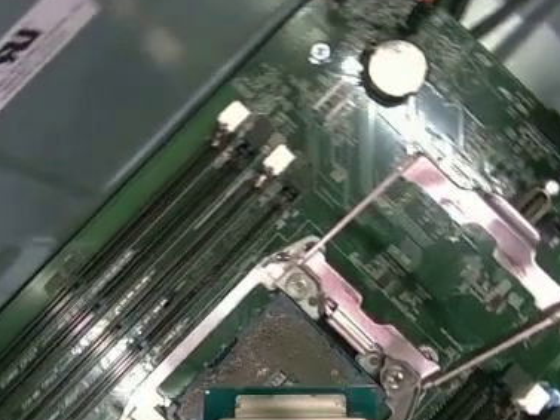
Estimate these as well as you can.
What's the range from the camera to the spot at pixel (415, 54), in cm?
21.0 cm
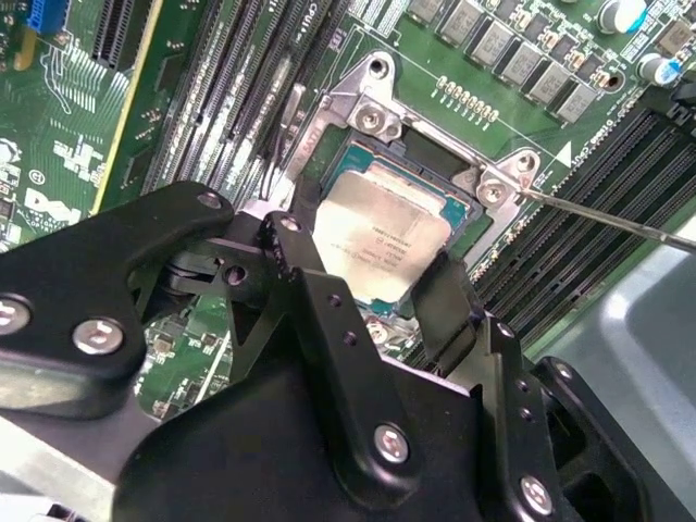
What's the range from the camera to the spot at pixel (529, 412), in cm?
9.0 cm
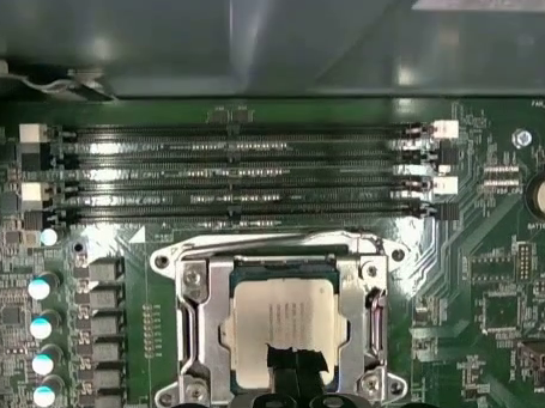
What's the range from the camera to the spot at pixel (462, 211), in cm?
19.7 cm
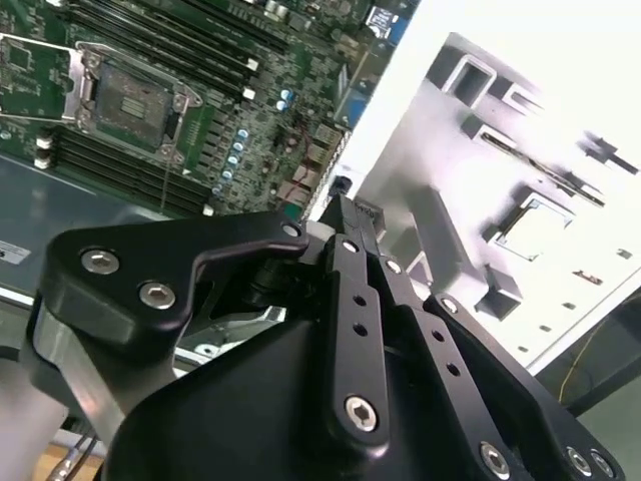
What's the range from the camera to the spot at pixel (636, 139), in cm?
34.7 cm
